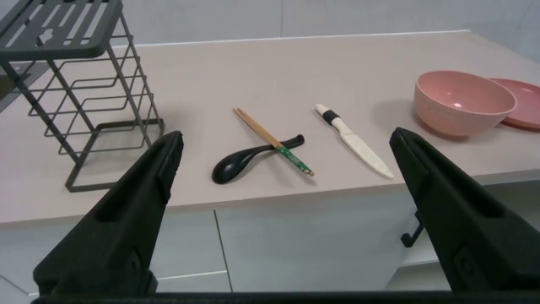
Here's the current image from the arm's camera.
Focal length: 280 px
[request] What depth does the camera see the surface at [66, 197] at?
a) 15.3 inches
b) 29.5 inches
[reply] a) 15.3 inches
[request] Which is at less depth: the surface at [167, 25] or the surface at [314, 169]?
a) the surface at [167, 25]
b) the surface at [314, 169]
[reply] b) the surface at [314, 169]
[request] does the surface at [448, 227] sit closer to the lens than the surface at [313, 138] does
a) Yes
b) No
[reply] a) Yes
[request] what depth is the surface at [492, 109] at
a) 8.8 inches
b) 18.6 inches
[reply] b) 18.6 inches
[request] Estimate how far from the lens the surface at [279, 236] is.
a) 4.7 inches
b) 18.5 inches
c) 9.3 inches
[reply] b) 18.5 inches
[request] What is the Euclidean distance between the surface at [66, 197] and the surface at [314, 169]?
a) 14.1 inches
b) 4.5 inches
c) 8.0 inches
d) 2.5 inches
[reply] a) 14.1 inches
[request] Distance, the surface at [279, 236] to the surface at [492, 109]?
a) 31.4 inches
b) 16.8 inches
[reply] b) 16.8 inches
